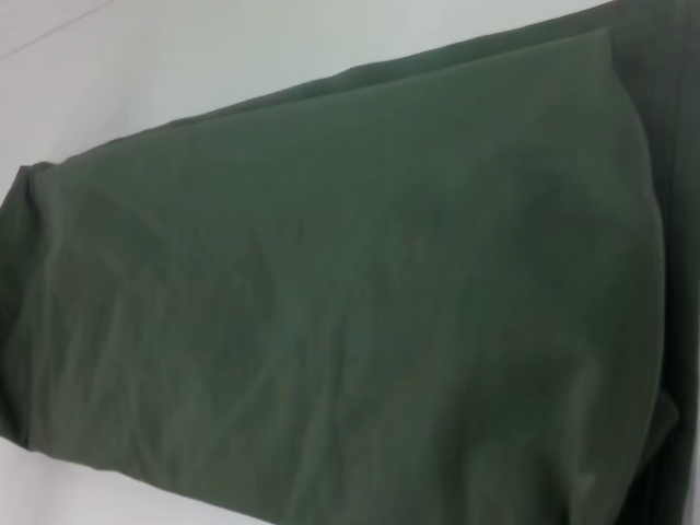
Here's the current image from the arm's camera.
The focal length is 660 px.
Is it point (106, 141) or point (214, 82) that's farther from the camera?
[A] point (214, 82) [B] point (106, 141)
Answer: B
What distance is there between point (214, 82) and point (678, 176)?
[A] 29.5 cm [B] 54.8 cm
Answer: A
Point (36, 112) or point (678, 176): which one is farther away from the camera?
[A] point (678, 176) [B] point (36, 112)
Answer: B
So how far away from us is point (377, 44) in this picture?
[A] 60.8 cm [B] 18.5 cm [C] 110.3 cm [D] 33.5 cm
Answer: D
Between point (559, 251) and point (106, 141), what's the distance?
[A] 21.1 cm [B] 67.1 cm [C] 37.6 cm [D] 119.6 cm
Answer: C
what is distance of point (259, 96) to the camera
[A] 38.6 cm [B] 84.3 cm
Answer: A
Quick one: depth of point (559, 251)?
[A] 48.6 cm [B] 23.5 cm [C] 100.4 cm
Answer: B
